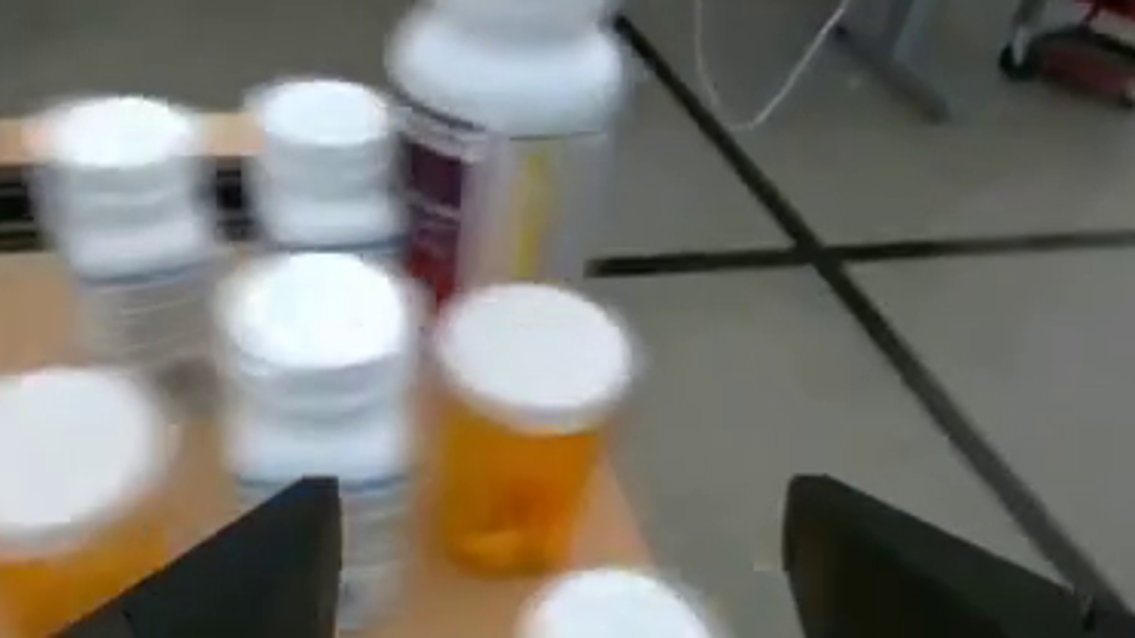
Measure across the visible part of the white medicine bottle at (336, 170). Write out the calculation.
Real size ≈ 3.9 cm
Opposite edges: (248, 170), (395, 170)
Size in pixels = 395 - 248 = 147 px
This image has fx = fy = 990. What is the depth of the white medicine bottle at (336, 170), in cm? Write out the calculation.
Distance = focal length × real size / size in pixels = 990 × 3.9 / 147 = 26.3 cm
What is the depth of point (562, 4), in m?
0.242
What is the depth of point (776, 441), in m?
1.691
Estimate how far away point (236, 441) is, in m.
0.198
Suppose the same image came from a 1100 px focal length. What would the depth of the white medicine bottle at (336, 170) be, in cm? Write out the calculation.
Distance = focal length × real size / size in pixels = 1100 × 3.9 / 147 = 29.2 cm
